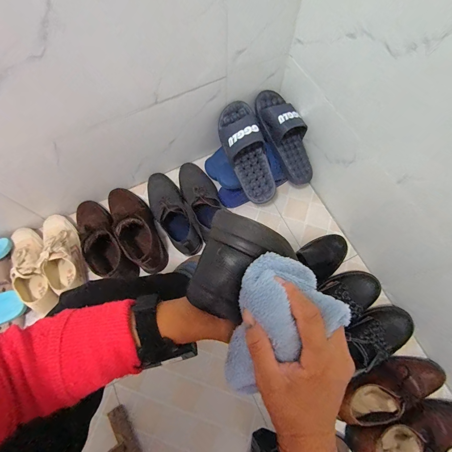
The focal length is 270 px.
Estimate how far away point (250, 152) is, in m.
0.697
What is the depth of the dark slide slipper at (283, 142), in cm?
76.7
